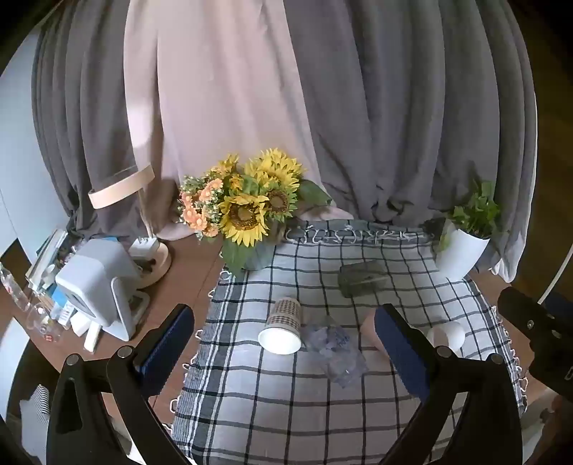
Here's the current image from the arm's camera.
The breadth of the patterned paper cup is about 6.1 cm.
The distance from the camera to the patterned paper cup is 34.5 cm.
